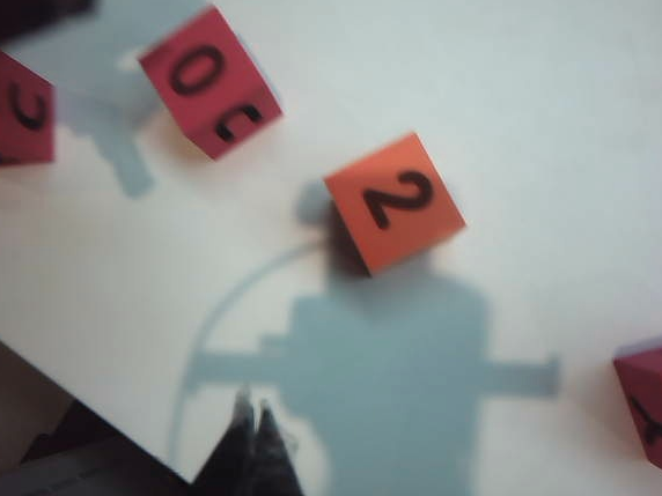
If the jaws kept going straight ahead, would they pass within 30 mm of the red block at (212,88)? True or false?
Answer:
False
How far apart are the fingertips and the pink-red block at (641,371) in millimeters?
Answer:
223
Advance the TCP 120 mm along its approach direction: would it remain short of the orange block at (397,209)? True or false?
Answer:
True
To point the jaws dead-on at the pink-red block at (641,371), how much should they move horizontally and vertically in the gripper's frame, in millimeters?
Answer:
162 to the right; 107 down
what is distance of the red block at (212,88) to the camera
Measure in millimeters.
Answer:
272
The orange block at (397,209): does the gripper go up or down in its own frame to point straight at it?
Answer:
down
